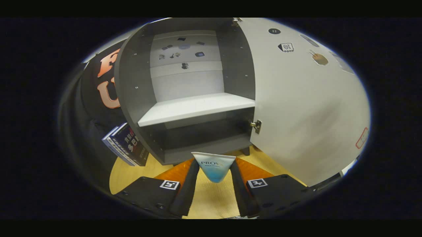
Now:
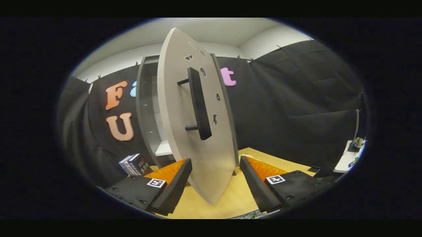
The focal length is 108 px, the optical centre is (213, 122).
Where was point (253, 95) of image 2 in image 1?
hidden
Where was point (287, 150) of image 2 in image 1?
hidden
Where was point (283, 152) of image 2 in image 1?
hidden
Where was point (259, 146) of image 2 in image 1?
hidden
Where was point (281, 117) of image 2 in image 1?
hidden
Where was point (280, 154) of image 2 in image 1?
hidden
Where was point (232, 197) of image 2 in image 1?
hidden
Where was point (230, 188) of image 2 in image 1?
hidden
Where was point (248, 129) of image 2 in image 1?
hidden
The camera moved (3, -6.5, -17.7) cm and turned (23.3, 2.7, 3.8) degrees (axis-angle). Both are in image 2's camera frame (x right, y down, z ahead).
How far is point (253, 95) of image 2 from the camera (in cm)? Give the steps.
Match in image 1: hidden, so can't triangulate
Depth by eye ≈ 115.8 cm
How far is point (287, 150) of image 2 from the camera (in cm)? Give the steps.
Match in image 1: hidden, so can't triangulate
Depth by eye ≈ 102.1 cm
